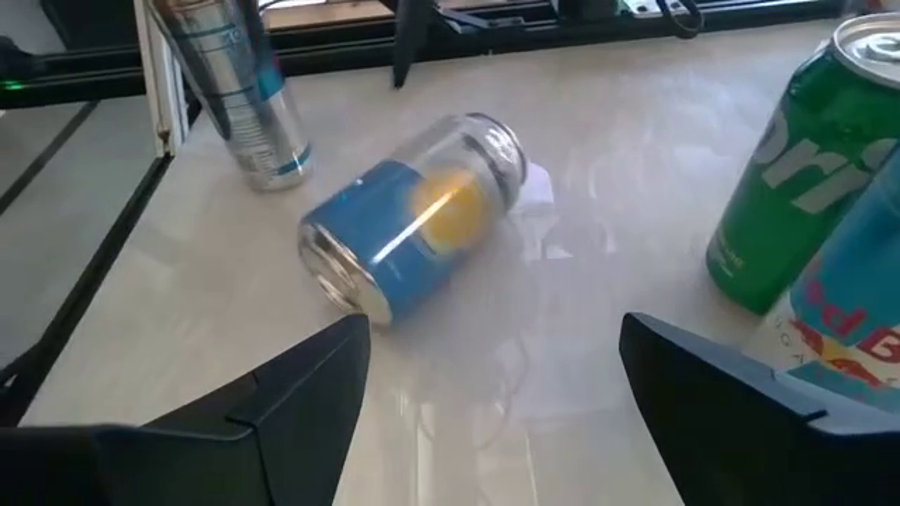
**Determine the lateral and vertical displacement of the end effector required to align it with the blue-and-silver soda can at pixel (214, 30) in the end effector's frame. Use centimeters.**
To line the gripper up with the blue-and-silver soda can at pixel (214, 30) in its own frame, it should move 14.2 cm to the left and 8.3 cm up.

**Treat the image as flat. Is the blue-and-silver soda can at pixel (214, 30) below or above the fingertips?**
The blue-and-silver soda can at pixel (214, 30) appears above the fingertips in the image.

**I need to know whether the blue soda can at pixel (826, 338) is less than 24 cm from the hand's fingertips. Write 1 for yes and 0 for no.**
1

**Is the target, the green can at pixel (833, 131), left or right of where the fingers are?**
For alignment with the green can at pixel (833, 131), the direction of travel is right.

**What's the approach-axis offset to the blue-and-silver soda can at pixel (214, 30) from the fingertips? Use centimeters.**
Counting only the direction the gripper points, the blue-and-silver soda can at pixel (214, 30) is ahead of the jaw tips by 17.3 cm.

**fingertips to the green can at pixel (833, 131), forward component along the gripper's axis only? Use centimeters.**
Along where the gripper points, the separation between its tips and the green can at pixel (833, 131) is 6.4 cm.

